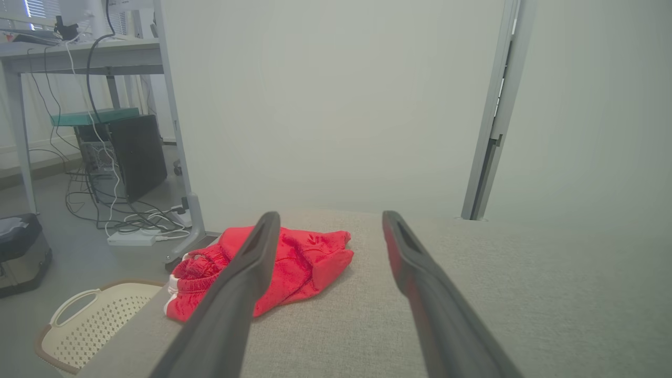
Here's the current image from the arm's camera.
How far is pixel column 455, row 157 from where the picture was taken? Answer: 74.2 cm
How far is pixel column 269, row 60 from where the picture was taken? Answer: 73.8 cm
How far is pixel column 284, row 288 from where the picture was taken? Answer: 28.2 cm
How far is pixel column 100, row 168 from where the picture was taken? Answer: 132.1 cm
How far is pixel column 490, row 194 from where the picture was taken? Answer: 76.7 cm
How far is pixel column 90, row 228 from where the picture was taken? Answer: 118.4 cm
